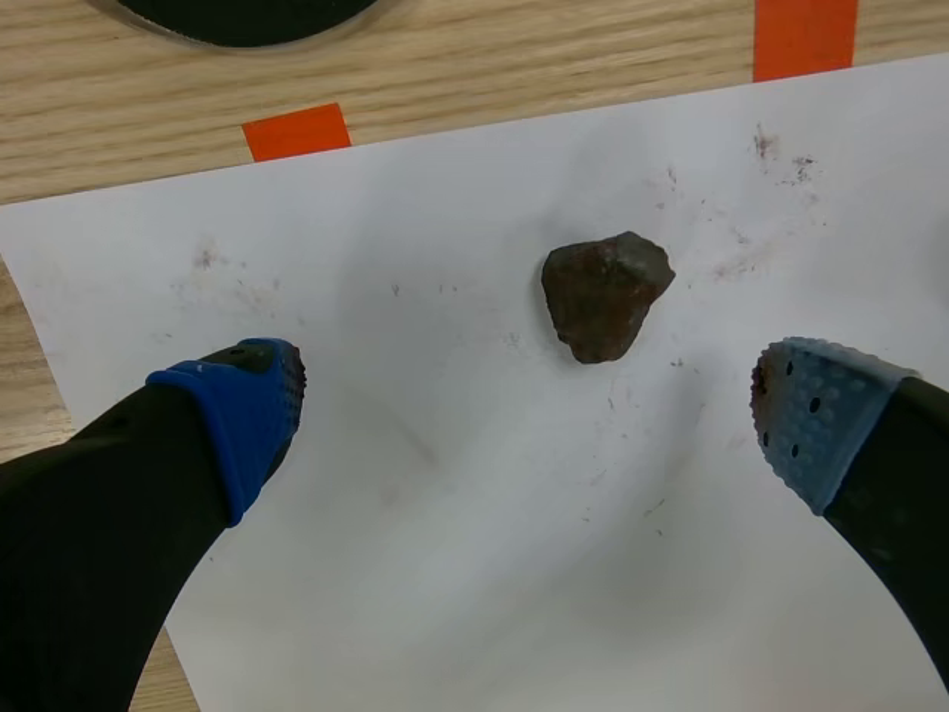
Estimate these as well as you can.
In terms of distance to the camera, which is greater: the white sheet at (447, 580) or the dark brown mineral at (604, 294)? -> The white sheet.
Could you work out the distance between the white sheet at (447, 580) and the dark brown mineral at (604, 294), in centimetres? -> 9.2 cm.
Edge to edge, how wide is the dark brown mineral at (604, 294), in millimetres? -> 26 mm.
